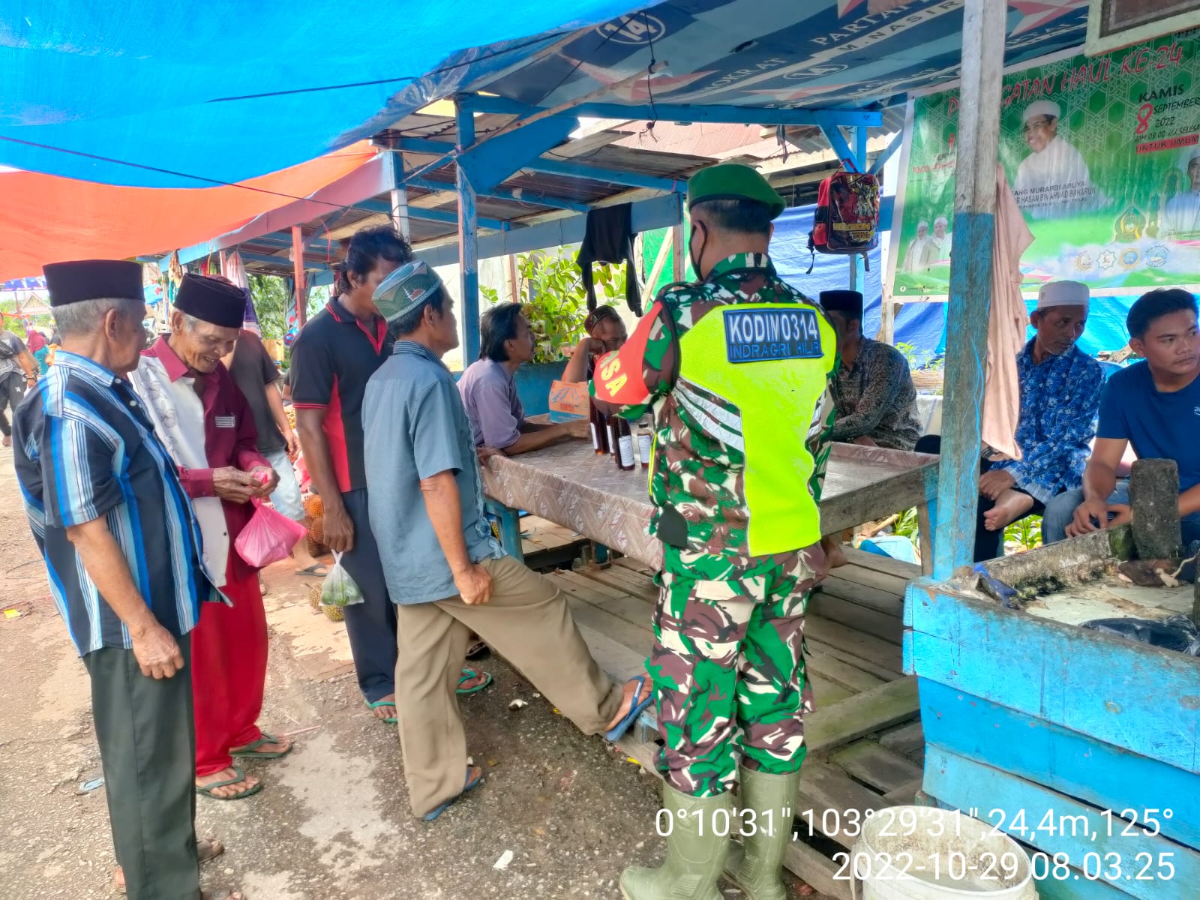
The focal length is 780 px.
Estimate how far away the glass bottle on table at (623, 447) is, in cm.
333.8
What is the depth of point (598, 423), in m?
3.688
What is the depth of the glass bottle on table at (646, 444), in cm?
354.9
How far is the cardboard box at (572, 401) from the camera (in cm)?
491.0
